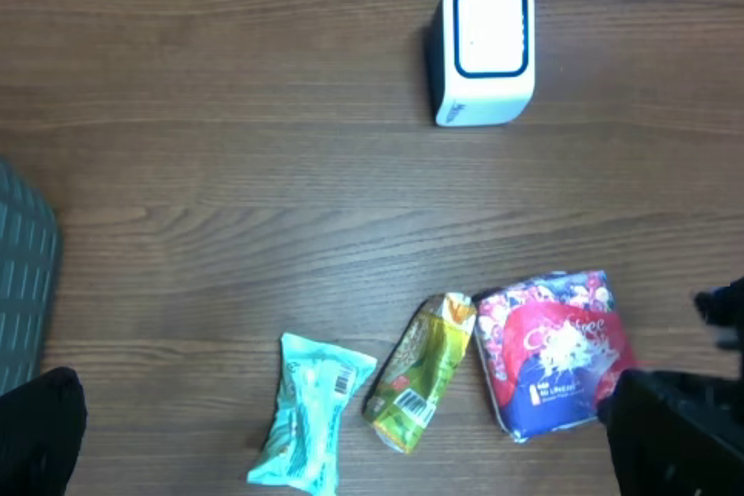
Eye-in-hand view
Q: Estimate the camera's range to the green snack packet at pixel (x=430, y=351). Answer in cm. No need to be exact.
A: 42
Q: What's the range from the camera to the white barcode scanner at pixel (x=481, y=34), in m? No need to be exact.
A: 0.47
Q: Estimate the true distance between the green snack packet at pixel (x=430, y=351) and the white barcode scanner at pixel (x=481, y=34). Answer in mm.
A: 293
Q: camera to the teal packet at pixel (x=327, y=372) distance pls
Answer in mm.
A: 431
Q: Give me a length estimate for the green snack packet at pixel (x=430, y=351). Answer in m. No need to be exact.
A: 0.14
